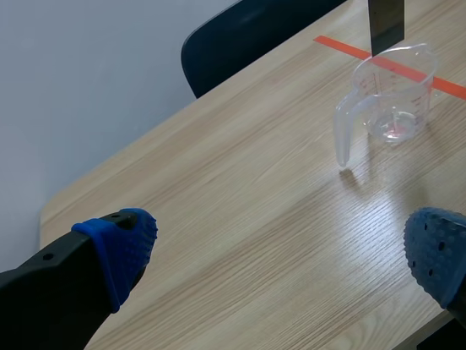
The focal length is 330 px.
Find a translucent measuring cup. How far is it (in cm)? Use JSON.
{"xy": [389, 95], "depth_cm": 35.6}
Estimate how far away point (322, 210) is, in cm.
40.1
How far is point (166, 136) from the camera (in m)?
0.65
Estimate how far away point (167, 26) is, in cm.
102.2
